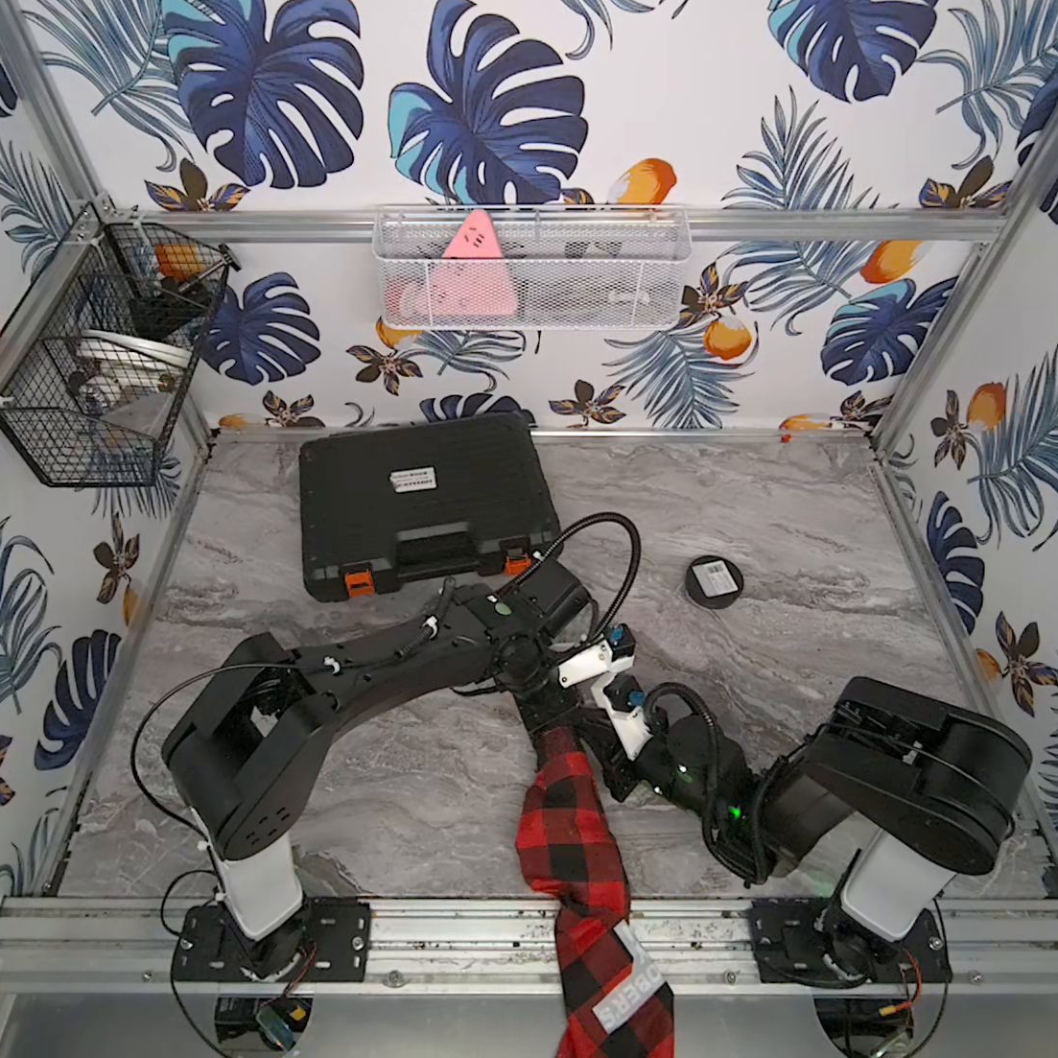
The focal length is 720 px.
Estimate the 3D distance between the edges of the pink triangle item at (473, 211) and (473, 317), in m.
0.131
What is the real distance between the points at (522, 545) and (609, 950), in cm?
50.0
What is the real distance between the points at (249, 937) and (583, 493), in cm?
76.0
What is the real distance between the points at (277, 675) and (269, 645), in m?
0.024
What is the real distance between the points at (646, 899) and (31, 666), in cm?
75.2
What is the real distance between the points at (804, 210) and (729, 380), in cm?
30.6
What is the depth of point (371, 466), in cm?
110.1
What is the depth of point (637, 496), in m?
1.160
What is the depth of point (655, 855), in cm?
82.3
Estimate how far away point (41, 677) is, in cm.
85.1
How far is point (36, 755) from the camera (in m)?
0.846
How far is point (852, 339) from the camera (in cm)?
112.6
